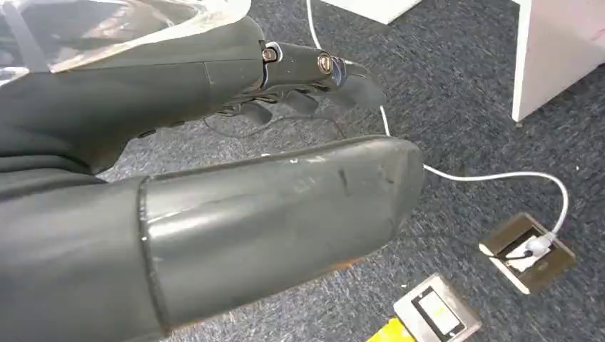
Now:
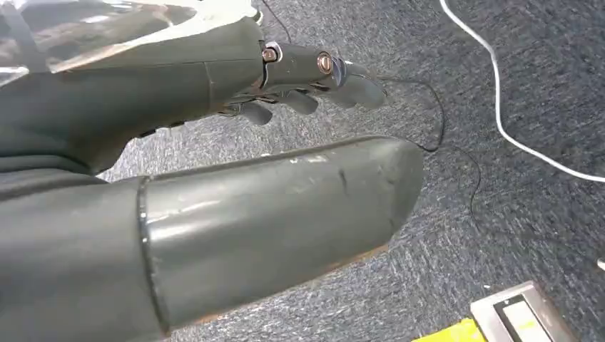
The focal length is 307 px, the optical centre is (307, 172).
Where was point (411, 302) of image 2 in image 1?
[344, 315]
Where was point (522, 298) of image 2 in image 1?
[432, 289]
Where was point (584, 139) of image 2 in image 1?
[453, 148]
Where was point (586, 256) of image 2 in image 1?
[471, 243]
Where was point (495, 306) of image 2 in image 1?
[413, 301]
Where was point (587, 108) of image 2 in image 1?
[451, 124]
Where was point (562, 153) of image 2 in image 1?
[440, 162]
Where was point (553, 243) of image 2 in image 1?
[446, 237]
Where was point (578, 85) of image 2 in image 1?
[442, 106]
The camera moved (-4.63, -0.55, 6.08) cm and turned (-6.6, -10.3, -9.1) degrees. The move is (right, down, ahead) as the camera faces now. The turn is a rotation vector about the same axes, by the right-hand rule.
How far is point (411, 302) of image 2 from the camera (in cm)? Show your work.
Same point in image 1: (344, 315)
Lens distortion: small
Without the rotation = (344, 315) rotated by (6.6, 10.3, 9.1) degrees = (378, 286)
Parallax in x = 378 - 411 = -33 px
Pixels from centre = 378 - 307 = 71 px
Depth = (focal length × move right - pixels from centre × move ahead) / parallax = (307 × (-4.63) - 71 × 6.08) / (-33) = (-1421.41 - 431.68) / (-33) = -1853.09 / (-33) = 56.2 cm
